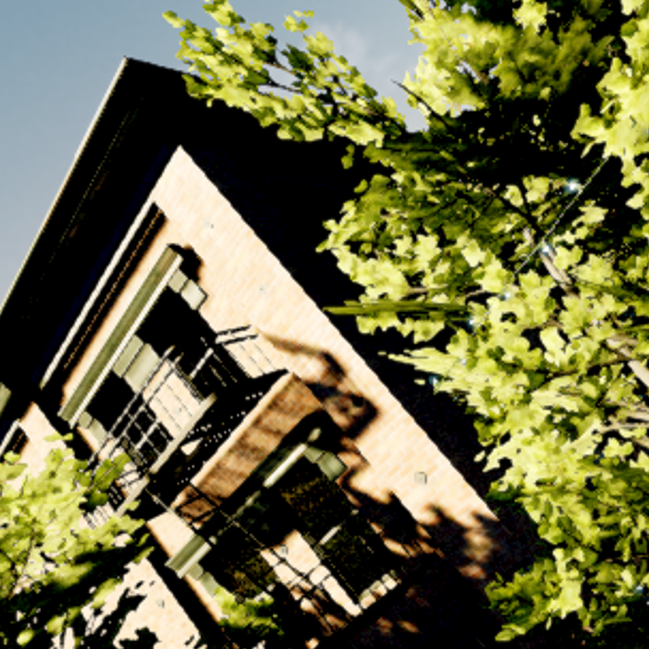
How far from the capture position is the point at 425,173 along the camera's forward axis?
16.6 ft

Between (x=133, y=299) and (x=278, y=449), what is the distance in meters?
3.04

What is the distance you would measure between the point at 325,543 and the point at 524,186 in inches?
220

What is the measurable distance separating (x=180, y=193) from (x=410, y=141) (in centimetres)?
495

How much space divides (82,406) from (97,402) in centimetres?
23

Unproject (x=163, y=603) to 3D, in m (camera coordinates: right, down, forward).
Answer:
(-2.51, 4.35, 10.31)

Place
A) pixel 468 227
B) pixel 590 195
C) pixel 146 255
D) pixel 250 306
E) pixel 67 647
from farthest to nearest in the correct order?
1. pixel 67 647
2. pixel 146 255
3. pixel 250 306
4. pixel 468 227
5. pixel 590 195

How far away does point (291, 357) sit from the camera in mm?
8454

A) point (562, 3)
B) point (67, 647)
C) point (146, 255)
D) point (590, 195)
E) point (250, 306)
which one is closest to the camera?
point (562, 3)

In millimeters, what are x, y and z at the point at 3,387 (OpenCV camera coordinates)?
(-5224, 1066, 11175)

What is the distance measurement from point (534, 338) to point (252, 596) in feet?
22.0

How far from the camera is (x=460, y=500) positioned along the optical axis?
7475 mm

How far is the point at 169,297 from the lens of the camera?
32.2 ft

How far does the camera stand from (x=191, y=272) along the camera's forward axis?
946 centimetres

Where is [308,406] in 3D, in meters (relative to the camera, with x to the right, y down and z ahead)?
(-0.21, 1.08, 8.72)

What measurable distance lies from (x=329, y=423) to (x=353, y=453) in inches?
19.0

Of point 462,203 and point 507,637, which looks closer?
point 507,637

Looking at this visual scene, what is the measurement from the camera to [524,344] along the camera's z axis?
4693mm

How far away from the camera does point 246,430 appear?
30.5ft

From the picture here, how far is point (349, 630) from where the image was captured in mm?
7068

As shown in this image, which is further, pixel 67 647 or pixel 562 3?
pixel 67 647

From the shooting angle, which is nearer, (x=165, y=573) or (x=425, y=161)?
(x=425, y=161)

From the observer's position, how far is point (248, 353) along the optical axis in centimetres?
911
